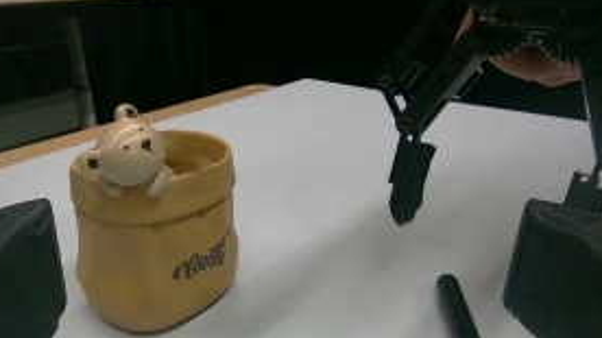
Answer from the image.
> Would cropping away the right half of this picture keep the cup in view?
Yes.
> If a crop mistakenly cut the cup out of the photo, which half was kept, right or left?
Right.
